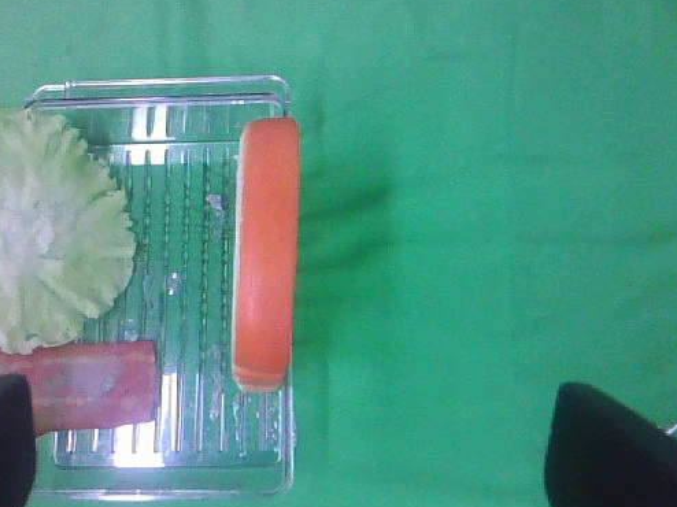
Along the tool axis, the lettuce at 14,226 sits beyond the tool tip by 20.6 cm.
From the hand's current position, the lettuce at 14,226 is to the left.
